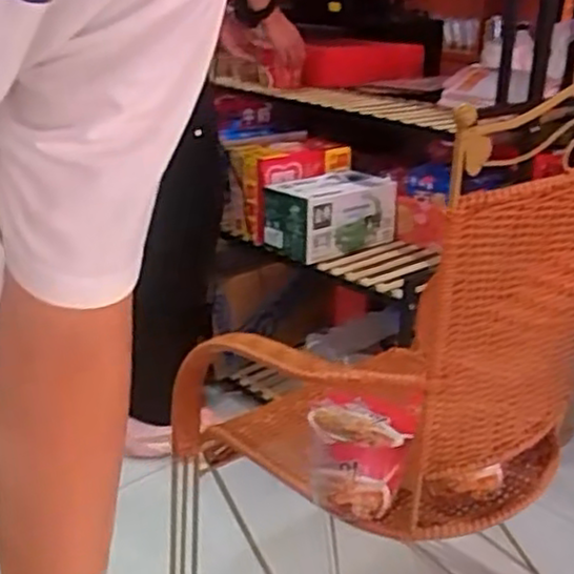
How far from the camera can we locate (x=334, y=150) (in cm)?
175.3

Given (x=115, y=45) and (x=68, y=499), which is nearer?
(x=115, y=45)

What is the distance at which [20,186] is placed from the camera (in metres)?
0.36

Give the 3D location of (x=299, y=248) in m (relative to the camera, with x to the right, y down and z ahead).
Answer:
(0.027, -0.082, 1.565)

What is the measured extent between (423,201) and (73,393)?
1.30m

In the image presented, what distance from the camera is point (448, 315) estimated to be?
2.324ft

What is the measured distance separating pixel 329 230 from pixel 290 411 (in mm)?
561

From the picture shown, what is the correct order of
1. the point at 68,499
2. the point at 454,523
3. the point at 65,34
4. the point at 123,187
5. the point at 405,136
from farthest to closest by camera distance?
the point at 405,136, the point at 454,523, the point at 68,499, the point at 123,187, the point at 65,34

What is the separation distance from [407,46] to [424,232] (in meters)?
0.80

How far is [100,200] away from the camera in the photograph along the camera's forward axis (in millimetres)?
352

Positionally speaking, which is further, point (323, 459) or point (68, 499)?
point (323, 459)

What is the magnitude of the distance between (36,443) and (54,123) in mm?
187

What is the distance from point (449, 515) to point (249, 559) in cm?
44.3

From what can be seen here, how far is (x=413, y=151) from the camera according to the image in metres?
2.04

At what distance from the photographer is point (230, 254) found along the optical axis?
5.679 feet

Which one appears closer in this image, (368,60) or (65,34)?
(65,34)

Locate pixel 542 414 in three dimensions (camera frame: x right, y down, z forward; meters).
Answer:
(0.317, 0.158, 0.898)

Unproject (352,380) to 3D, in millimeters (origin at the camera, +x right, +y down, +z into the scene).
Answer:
(67, 94, 748)

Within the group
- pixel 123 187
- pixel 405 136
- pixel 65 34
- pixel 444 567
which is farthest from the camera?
pixel 405 136

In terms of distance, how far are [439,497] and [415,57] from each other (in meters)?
1.54

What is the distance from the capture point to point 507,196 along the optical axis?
668 mm

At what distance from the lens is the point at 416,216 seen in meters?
1.63

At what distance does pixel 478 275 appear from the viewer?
70.9 cm
